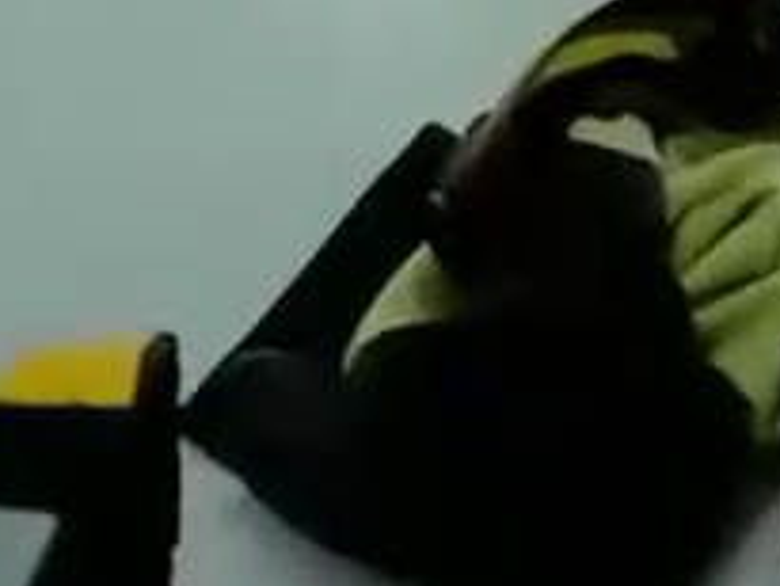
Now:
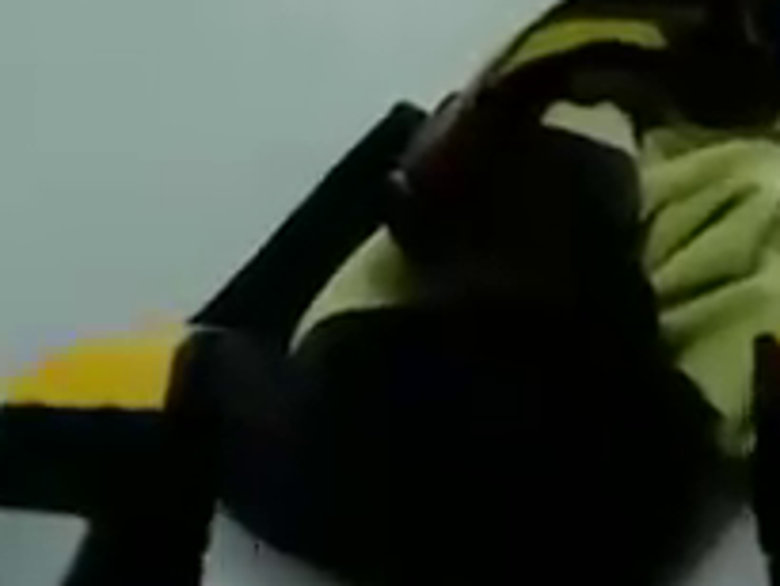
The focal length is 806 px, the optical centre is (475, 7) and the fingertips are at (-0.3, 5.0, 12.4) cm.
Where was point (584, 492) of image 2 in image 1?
[625, 488]
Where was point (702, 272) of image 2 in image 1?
[728, 271]
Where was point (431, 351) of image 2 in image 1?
[474, 364]
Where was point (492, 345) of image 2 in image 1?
[532, 352]
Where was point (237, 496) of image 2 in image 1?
[291, 506]
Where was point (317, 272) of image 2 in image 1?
[363, 291]
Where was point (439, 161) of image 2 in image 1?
[476, 181]
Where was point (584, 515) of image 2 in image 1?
[626, 510]
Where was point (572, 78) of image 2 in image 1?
[595, 92]
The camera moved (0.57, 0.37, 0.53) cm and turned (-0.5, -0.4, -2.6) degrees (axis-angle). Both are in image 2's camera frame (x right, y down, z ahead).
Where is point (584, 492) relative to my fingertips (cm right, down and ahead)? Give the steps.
Match in image 1: (625, 488)
Lens distortion: too large to triangulate
Estimated depth ≈ 14.2 cm
Right of the camera ≈ 2.2 cm
Down from the camera ≈ 9.9 cm
Offset = (right, down, depth) - fingertips = (2.2, 9.9, 14.2) - (-0.3, 5.0, 12.4) = (2.5, 4.9, 1.8) cm
Would the fingertips close on that exact spot? no
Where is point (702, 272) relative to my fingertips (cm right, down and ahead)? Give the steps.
Match in image 1: (728, 271)
Lens distortion: too large to triangulate
Estimated depth ≈ 18.4 cm
Right of the camera ≈ 5.5 cm
Down from the camera ≈ 6.5 cm
Offset = (right, down, depth) - fingertips = (5.5, 6.5, 18.4) - (-0.3, 5.0, 12.4) = (5.8, 1.5, 6.0) cm
Would the fingertips close on that exact spot? no
